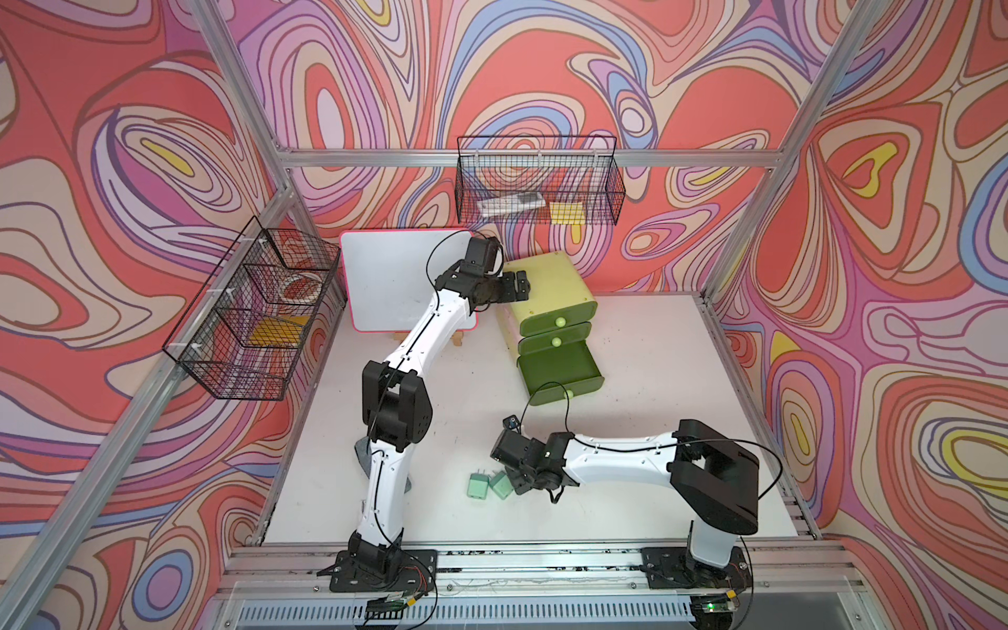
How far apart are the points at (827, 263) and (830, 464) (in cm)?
41.9
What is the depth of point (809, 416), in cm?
85.1
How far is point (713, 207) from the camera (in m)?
1.032
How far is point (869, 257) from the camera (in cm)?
70.4
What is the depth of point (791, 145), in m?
0.872
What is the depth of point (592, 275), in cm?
121.6
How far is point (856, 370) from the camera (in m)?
0.734
